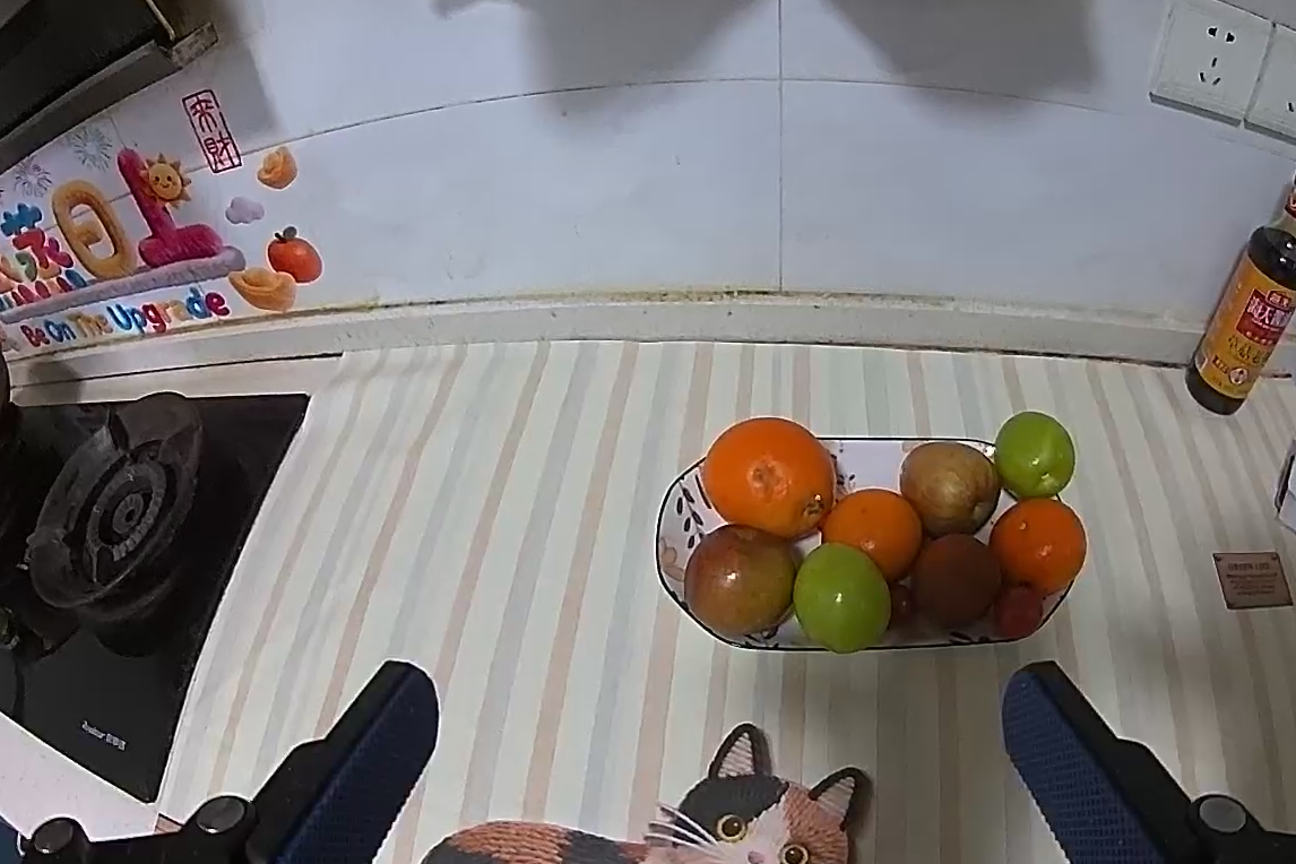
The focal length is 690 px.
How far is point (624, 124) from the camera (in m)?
0.440
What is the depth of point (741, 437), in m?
0.420
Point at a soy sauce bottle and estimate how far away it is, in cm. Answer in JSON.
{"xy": [1261, 296], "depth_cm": 41.2}
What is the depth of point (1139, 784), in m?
0.073
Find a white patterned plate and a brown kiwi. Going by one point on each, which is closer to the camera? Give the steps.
White patterned plate: at (684, 506), depth ≈ 45.9 cm
Brown kiwi: at (956, 581), depth ≈ 37.8 cm
Depths: 37.8 < 45.9
Answer: brown kiwi
